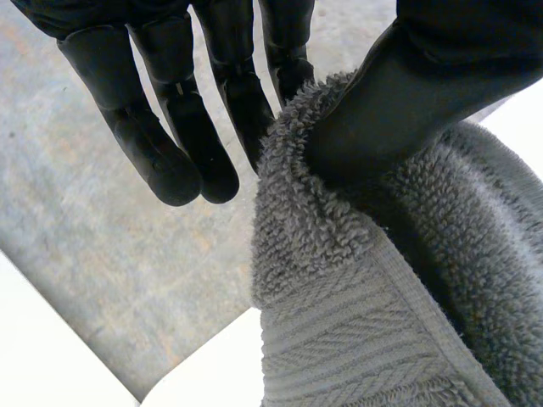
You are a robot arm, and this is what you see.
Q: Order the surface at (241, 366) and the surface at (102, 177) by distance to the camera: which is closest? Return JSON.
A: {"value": "surface at (241, 366)"}
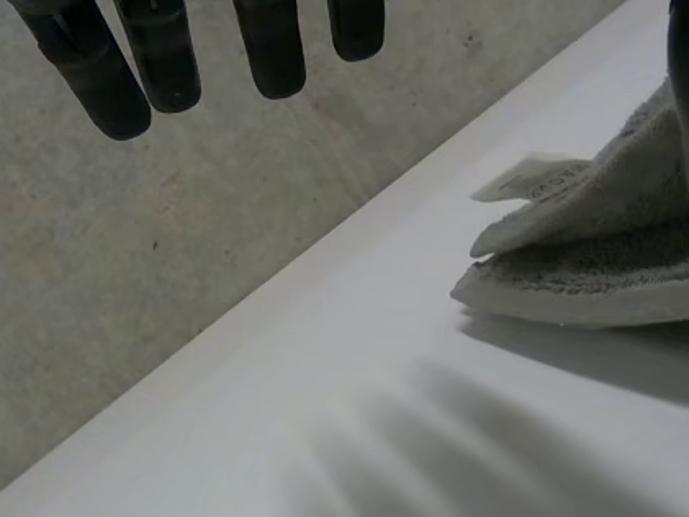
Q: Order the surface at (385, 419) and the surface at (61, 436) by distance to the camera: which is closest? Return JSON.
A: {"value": "surface at (385, 419)"}
